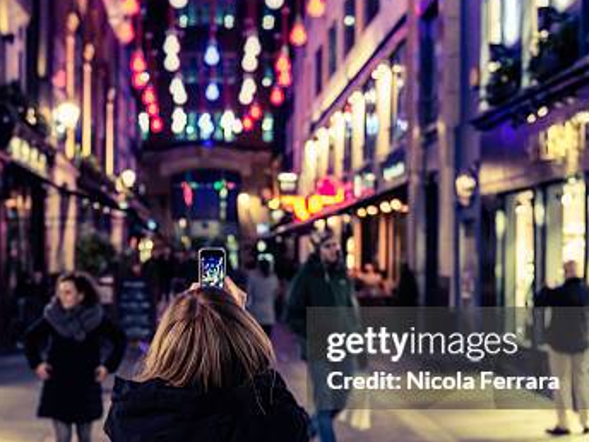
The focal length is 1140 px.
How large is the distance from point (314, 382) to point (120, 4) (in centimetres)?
3664

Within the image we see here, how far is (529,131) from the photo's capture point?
54.8 feet

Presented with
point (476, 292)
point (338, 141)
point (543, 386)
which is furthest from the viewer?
point (338, 141)

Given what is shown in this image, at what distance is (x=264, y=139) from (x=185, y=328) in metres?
69.3

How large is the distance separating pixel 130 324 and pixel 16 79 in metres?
5.44

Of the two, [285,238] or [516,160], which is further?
[285,238]

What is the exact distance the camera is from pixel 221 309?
10.8 feet

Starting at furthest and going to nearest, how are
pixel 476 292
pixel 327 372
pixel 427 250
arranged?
pixel 427 250
pixel 476 292
pixel 327 372

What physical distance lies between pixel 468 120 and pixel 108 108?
27448 mm

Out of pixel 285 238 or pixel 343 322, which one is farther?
pixel 285 238

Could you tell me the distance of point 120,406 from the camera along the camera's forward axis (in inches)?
128

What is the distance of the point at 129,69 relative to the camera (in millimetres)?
58440

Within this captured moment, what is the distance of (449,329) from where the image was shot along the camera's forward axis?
20.4m

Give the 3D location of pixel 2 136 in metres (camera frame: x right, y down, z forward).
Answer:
(-5.34, -1.56, 20.67)

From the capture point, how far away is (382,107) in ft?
99.0

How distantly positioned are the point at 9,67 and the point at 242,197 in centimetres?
5106

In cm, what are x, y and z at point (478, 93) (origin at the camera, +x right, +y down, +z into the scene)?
(316, -219, 2004)

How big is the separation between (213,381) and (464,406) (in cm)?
1111

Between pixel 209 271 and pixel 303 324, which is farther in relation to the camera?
pixel 303 324

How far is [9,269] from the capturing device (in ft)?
72.7

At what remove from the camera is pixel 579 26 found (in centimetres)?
1465

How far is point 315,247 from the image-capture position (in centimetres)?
982

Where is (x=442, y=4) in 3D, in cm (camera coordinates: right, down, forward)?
(283, -415, 2232)
